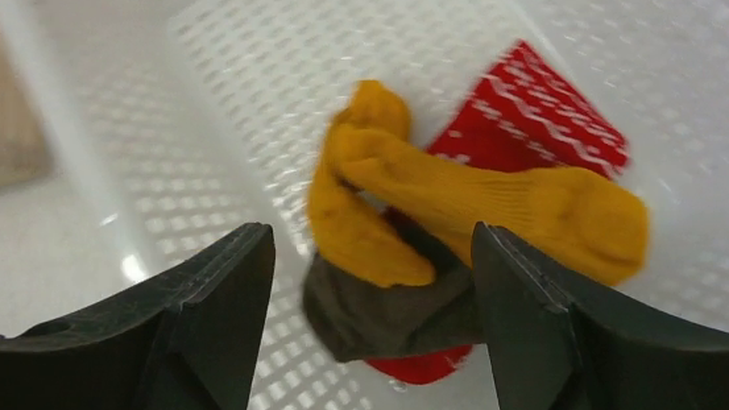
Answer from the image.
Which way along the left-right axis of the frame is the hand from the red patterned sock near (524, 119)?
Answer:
Left
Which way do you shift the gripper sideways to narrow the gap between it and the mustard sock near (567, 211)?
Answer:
Right
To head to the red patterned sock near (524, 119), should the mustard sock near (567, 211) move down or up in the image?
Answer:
Up
